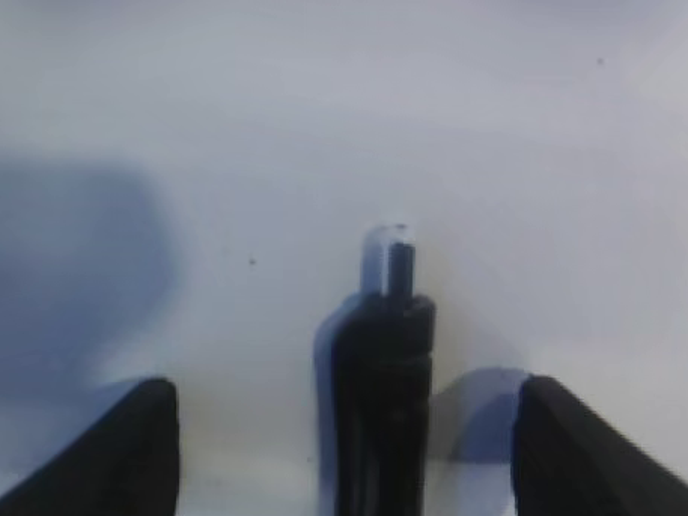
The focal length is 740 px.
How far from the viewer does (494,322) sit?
4.69 inches

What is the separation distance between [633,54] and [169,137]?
0.229 ft

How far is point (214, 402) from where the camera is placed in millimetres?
118

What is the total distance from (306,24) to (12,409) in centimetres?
7.4

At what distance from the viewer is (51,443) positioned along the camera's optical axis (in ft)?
0.385

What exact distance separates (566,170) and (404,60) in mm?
30

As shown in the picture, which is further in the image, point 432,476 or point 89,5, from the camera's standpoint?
point 432,476

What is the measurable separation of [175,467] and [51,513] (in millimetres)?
39

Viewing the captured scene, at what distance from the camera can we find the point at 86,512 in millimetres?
82

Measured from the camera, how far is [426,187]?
11.3cm

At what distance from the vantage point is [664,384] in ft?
0.409

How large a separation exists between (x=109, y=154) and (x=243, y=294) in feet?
0.094

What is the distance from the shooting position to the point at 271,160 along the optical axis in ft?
0.360

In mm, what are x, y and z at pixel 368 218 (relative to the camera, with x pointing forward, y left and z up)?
(113, -4, 6)

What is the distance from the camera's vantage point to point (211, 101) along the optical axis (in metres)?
0.107

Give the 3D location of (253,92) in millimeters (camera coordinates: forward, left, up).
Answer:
(107, 13, 24)

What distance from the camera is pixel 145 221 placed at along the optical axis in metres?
0.110

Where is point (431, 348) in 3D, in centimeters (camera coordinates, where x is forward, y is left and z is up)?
(11.3, -1.3, -1.4)

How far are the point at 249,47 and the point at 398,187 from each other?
0.030m
